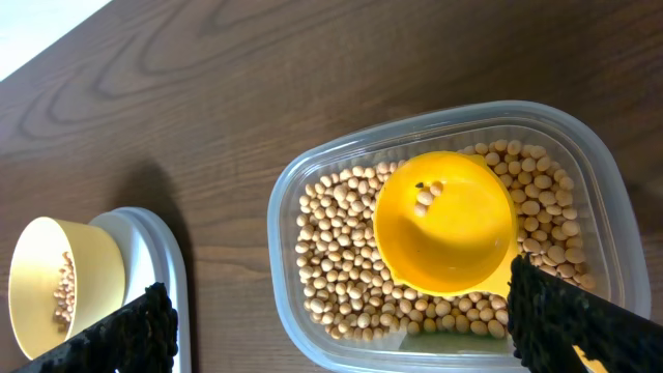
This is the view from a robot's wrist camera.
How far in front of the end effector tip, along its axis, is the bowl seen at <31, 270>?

17.5 cm

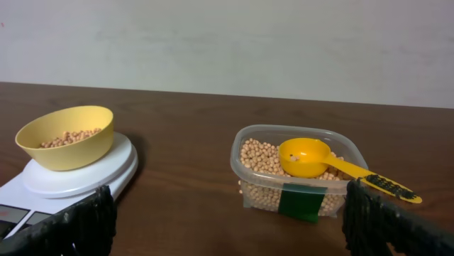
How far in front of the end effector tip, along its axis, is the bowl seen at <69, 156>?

16.6 cm

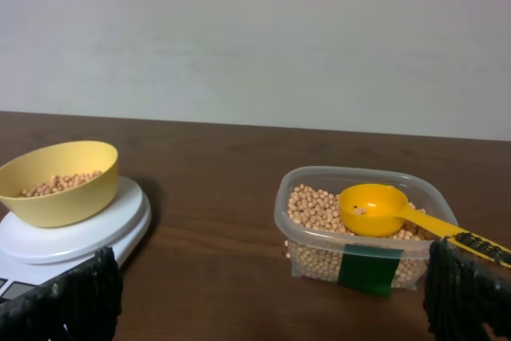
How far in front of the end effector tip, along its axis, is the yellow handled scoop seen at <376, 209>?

19.4 cm

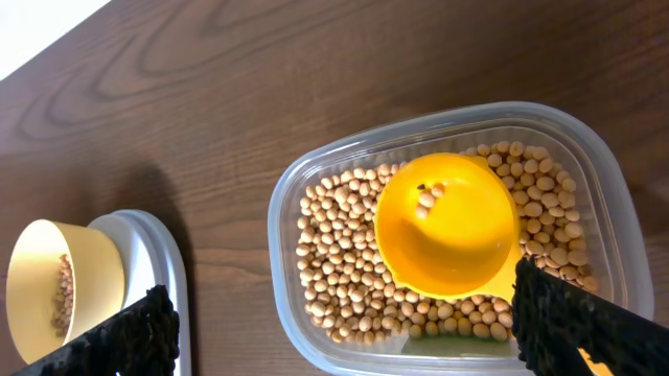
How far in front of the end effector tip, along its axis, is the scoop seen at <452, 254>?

7.0 cm

